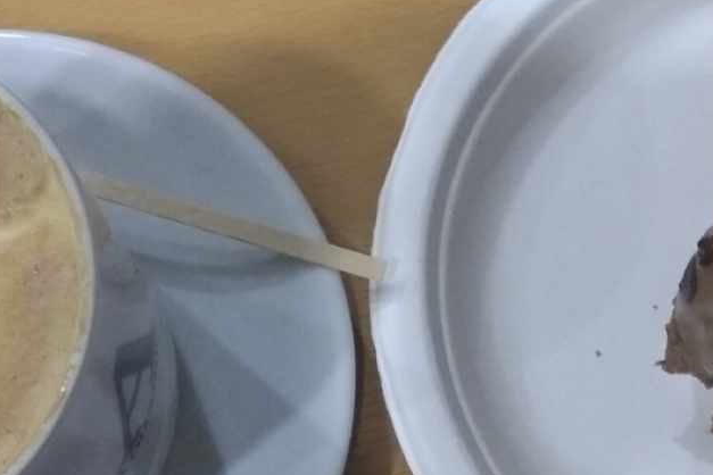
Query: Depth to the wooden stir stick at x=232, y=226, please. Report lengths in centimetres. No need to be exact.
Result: 40 centimetres
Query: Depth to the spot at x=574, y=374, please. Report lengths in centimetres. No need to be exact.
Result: 42 centimetres
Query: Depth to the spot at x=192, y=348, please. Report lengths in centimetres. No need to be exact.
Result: 41 centimetres
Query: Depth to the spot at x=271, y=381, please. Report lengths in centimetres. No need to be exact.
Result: 40 centimetres
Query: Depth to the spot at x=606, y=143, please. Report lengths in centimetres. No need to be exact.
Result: 44 centimetres
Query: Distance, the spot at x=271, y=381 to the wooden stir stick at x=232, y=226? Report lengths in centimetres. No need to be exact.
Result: 3 centimetres
